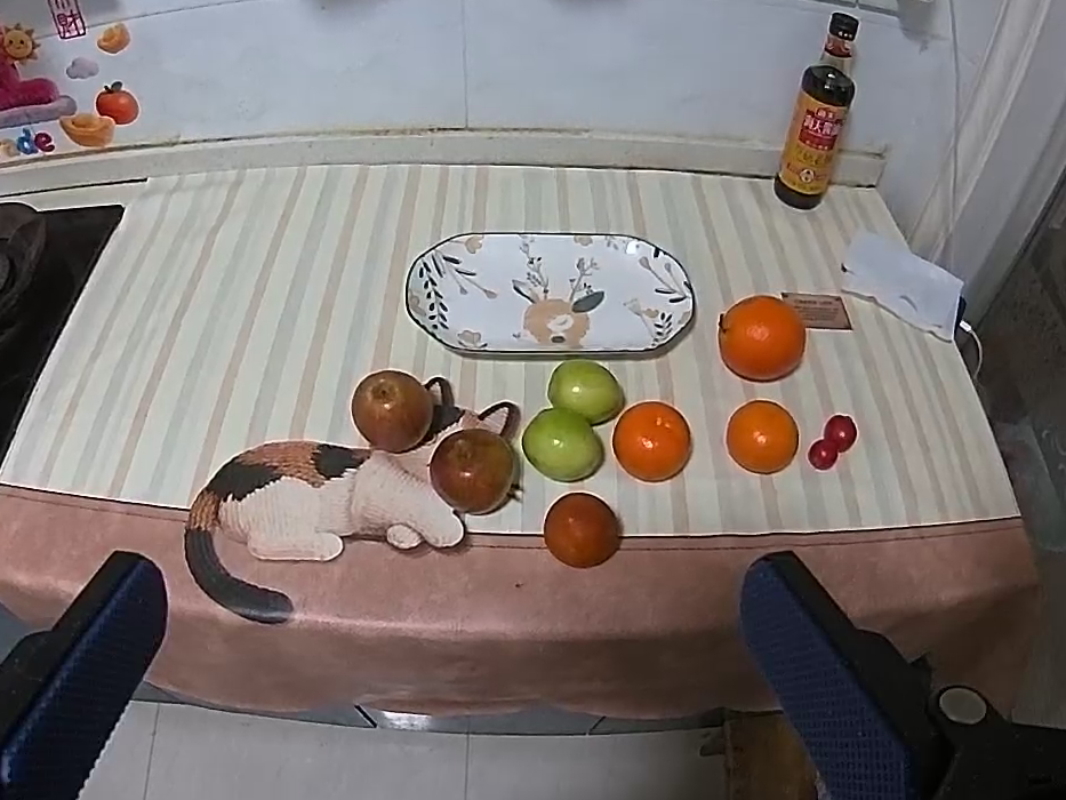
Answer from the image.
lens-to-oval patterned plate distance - 678 mm.
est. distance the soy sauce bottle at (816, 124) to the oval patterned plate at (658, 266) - 259 mm.
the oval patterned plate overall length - 282 mm.
